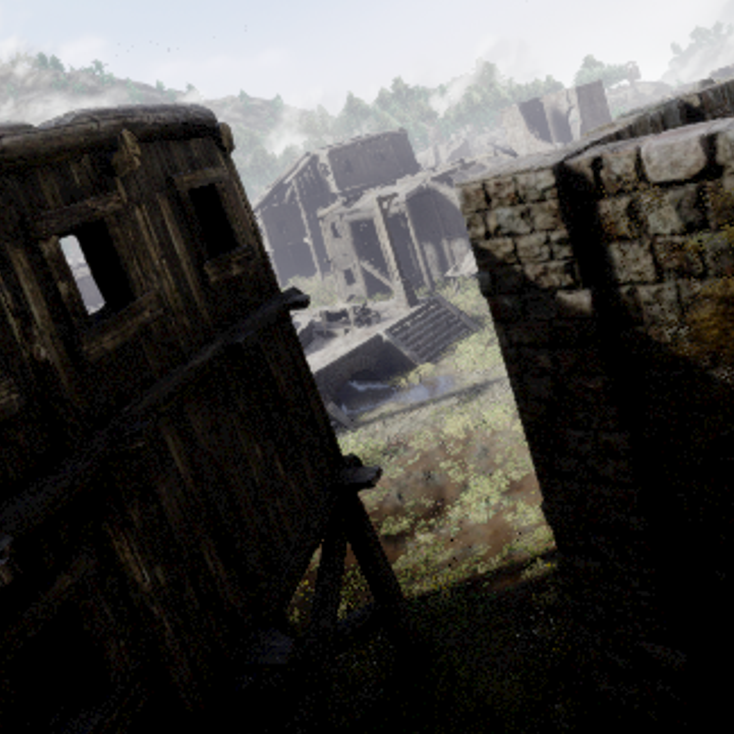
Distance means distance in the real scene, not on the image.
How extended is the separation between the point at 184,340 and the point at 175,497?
5.66 feet

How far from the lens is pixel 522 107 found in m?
53.2

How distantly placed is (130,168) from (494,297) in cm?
437

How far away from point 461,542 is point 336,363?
1029 centimetres

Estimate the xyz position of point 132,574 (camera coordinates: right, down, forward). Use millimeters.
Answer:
(-2067, 1772, 6988)

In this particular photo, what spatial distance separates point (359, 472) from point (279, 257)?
4537cm

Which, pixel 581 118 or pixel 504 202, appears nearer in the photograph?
pixel 504 202

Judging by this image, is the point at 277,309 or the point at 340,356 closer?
the point at 277,309

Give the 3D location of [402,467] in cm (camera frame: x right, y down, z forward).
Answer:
(97, 259, 2033)

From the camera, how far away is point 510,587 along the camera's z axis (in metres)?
14.4

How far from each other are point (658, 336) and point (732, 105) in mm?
7401

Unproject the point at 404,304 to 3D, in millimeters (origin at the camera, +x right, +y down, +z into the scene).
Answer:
(1552, -2639, 29905)

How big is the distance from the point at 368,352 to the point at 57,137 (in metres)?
20.5

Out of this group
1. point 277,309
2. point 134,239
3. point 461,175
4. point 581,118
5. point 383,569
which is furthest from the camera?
point 581,118

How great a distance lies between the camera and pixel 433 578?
51.6 ft

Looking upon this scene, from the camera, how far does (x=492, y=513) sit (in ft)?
58.4

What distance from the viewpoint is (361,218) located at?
3878cm

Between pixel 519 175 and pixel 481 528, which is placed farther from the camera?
pixel 481 528

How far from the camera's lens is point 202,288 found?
887 cm

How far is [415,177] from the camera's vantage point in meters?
41.2

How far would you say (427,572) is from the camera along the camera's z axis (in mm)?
16211

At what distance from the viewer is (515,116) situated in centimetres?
5372

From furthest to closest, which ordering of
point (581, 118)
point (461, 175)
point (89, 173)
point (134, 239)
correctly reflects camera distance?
point (581, 118) > point (461, 175) > point (134, 239) > point (89, 173)
